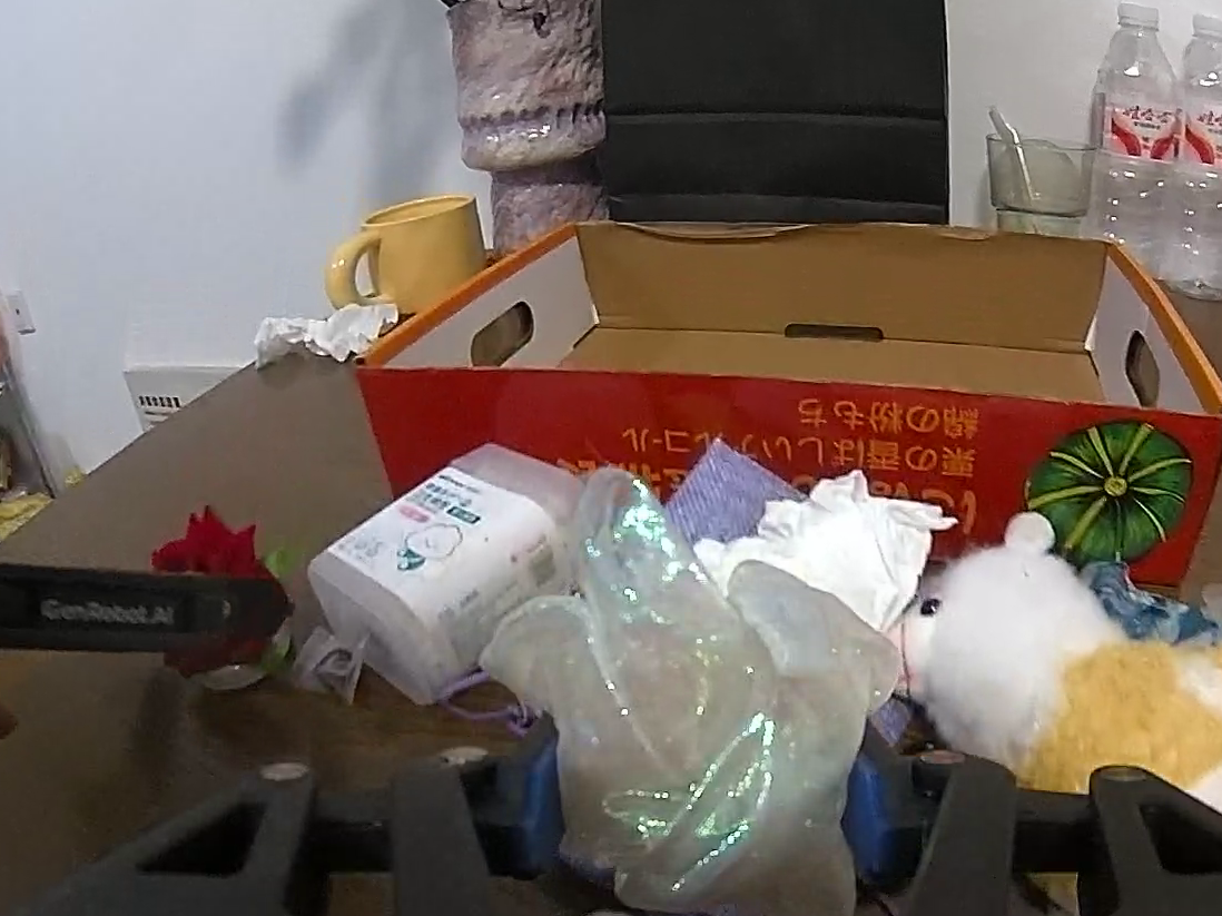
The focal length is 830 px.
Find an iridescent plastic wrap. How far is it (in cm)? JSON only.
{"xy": [705, 713], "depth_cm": 12.1}
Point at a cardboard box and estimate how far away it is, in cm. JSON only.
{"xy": [1106, 427], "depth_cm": 24.6}
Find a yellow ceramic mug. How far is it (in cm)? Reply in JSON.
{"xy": [421, 246], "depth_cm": 58.3}
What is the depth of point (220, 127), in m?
0.826
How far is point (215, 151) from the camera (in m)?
0.850
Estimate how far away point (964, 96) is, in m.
0.588
